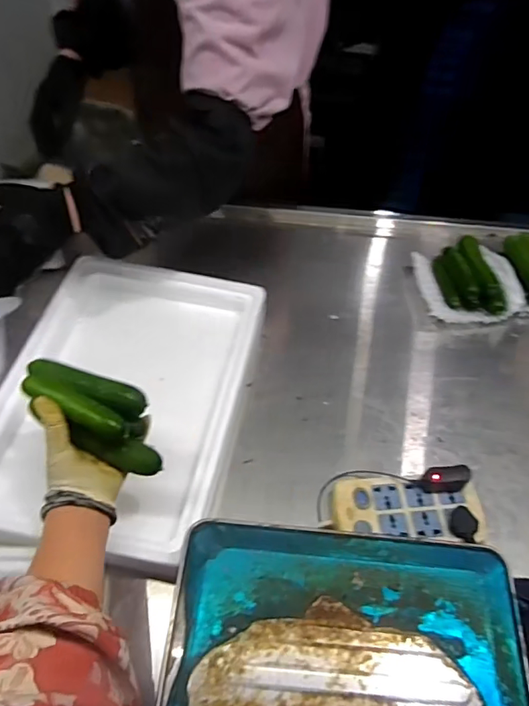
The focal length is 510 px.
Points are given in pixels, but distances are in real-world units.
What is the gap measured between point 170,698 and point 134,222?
57.4cm

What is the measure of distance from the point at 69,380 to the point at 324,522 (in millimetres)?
339

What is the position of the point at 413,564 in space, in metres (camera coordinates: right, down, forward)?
(0.152, 0.217, 0.490)

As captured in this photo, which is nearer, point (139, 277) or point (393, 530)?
point (393, 530)

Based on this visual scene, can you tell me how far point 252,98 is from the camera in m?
0.699

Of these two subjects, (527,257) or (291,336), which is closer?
(527,257)

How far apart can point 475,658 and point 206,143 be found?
2.187ft

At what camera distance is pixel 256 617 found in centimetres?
44.9

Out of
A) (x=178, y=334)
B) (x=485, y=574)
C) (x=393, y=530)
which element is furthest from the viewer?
(x=178, y=334)

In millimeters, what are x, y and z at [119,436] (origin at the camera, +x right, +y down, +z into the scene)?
(-147, 87, 510)

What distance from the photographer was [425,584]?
0.477 metres

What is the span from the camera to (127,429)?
0.518m

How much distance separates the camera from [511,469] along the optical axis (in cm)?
67.9

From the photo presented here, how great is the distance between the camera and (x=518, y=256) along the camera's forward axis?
87.6cm

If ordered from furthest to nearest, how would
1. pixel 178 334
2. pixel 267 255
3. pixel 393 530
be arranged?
pixel 267 255
pixel 178 334
pixel 393 530

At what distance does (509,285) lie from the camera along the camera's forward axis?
2.732 feet

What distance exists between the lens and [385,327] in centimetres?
99.9

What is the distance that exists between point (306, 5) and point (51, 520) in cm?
68.4

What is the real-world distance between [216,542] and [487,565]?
27.6 centimetres

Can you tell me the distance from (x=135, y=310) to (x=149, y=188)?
17.7cm

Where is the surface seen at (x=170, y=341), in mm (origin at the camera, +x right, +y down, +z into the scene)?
(-141, -12, 775)

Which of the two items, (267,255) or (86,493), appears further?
(267,255)

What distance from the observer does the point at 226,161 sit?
727 millimetres
